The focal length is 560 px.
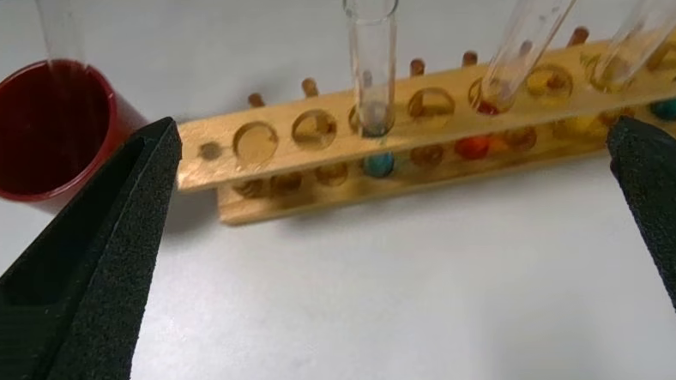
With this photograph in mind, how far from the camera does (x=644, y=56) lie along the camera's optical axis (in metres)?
0.239

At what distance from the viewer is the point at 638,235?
1.057 feet

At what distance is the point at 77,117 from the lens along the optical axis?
0.347 meters

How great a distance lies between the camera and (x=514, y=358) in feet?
1.026

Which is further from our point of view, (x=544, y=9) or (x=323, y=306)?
(x=323, y=306)

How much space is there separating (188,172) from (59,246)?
0.197 meters

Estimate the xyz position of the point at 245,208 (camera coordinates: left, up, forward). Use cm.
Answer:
(5.7, -1.1, 34.9)

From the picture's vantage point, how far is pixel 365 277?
33.9cm

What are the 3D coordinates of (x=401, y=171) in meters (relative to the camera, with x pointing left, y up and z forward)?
(-0.039, 0.012, 0.343)

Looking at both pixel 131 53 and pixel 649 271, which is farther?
pixel 131 53

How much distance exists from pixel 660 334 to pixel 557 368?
0.199ft

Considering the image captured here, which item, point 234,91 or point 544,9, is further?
point 234,91

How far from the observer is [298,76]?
15.24 inches

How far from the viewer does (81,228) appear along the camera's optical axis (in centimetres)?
8.9

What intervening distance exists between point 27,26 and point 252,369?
324 millimetres

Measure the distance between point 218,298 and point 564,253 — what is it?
210 millimetres

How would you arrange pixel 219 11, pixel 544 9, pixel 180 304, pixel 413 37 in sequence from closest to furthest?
pixel 544 9, pixel 180 304, pixel 413 37, pixel 219 11

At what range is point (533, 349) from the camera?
312 mm

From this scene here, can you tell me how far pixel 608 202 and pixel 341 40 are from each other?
0.679 feet

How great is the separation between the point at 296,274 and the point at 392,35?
0.629ft

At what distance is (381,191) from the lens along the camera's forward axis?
0.341m

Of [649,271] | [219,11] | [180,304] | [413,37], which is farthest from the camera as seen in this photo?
[219,11]

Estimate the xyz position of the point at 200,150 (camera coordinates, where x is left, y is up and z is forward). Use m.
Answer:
(0.069, 0.020, 0.281)
